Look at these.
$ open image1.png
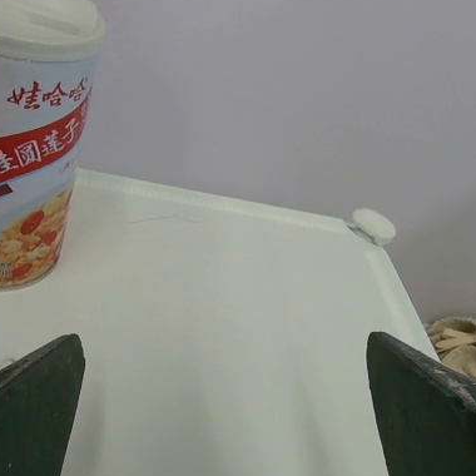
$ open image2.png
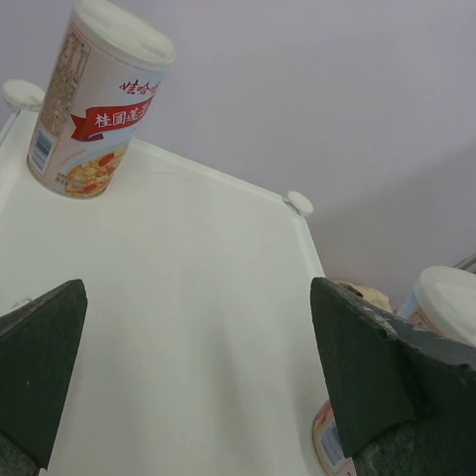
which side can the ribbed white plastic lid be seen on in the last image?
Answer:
left
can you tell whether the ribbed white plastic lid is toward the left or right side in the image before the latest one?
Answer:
left
